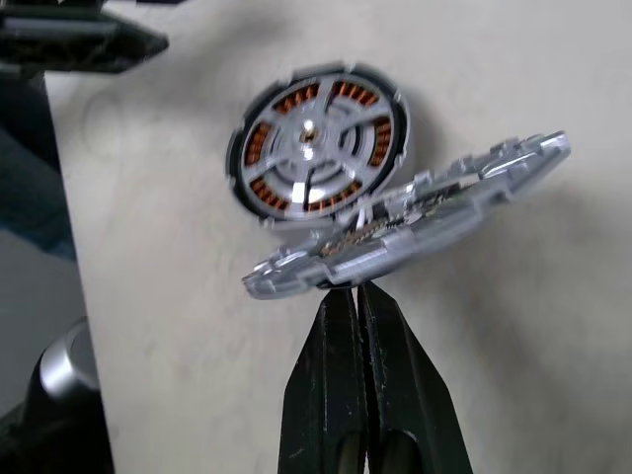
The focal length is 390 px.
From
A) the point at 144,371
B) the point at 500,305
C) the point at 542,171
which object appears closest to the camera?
the point at 542,171

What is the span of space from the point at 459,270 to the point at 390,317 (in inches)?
3.26

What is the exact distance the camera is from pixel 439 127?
6.78 inches

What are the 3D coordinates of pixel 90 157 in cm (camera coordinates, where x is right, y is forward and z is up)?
(-15.0, 26.4, 5.3)

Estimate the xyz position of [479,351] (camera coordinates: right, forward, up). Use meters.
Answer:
(0.061, 0.139, -0.041)

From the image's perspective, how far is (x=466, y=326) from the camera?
0.143 m

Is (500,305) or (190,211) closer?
(500,305)

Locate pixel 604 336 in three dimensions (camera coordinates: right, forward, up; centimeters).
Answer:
(9.8, 12.8, -3.4)

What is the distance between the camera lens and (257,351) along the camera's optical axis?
17.1 centimetres

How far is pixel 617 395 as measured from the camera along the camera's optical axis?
0.398ft

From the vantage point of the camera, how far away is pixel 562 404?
125 mm

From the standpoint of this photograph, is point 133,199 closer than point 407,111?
No

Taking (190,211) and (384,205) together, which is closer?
(384,205)

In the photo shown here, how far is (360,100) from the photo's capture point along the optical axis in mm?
166

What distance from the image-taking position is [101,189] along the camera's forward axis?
248 millimetres

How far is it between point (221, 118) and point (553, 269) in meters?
0.184

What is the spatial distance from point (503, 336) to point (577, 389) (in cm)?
2.6

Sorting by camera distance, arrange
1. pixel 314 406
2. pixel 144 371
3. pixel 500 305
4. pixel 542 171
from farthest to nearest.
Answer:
pixel 144 371 → pixel 500 305 → pixel 542 171 → pixel 314 406

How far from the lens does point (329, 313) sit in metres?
0.081

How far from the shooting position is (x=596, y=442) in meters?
0.119

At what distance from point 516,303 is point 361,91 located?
105 mm

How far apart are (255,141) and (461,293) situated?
10.7 centimetres

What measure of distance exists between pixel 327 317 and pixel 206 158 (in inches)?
6.54
